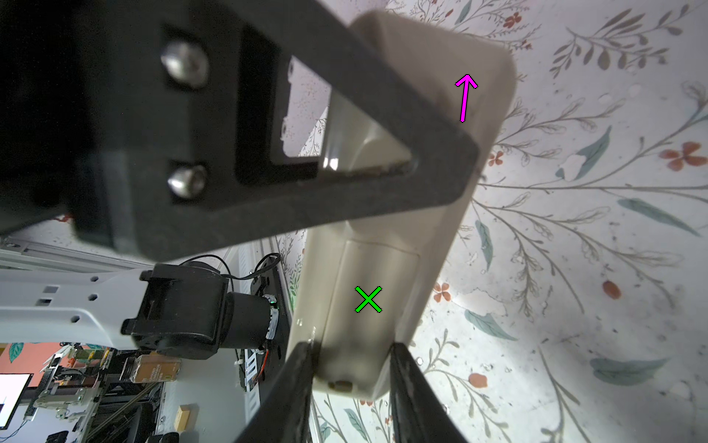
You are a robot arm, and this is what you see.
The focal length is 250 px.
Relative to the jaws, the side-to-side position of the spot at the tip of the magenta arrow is 3 cm to the right.
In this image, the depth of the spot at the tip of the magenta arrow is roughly 6 cm.
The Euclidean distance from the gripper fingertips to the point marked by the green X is 3 cm.
